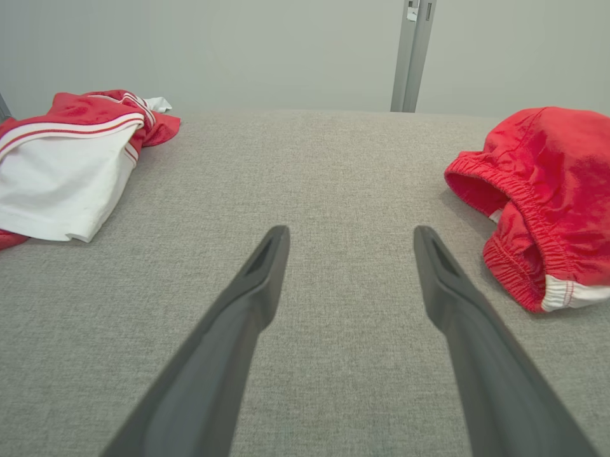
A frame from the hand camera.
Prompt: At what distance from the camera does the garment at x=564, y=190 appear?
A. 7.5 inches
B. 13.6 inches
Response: A

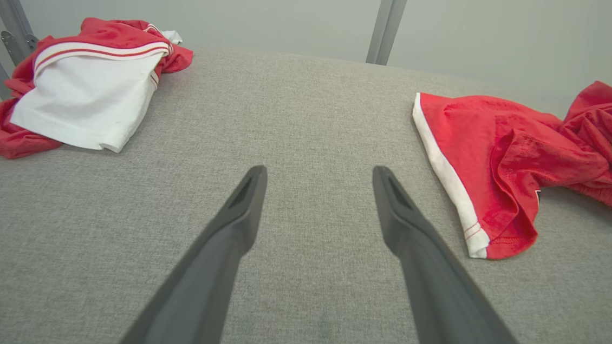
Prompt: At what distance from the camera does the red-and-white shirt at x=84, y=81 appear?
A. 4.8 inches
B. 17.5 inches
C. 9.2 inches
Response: C

